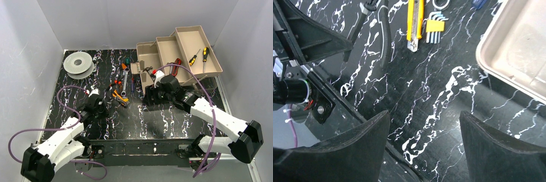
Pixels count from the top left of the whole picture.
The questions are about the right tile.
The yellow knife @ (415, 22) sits 22.3 cm from the gripper's fingertips.
